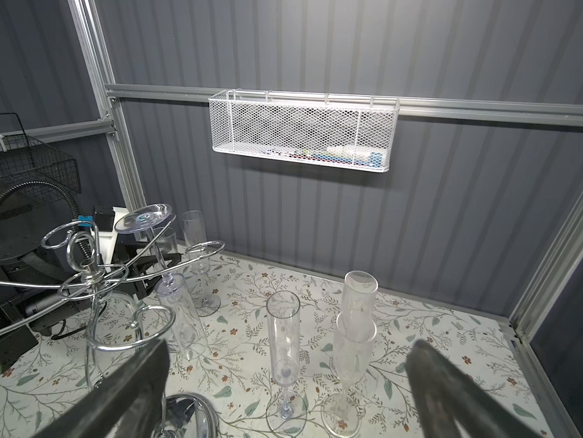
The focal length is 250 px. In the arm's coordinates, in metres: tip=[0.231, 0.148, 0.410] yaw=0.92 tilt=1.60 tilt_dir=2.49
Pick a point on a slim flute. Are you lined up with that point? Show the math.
Slim flute: at (284, 333)
Spot straight below the gripper: below the image
Gap right in the image ≈ 0.001 m
Gap up in the image ≈ 0.164 m
Image right, in the arm's axes = (cos(yaw), sin(yaw)) = (cos(0.92), sin(0.92)) = (0.606, 0.796)
Image up, in the arm's axes = (-sin(yaw), cos(yaw)) = (-0.796, 0.606)
Move = gap right × image right + gap up × image up = 0.001 × (0.606, 0.796) + 0.164 × (-0.796, 0.606) = (-0.130, 0.100) m
Target = tip + move = (0.231, 0.148) + (-0.130, 0.100) = (0.101, 0.248) m
Length of the move = √((-0.130)² + 0.100²) = 0.164 m
Lined up (within 0.02 m)? 0.164 ≥ 0.02, so no
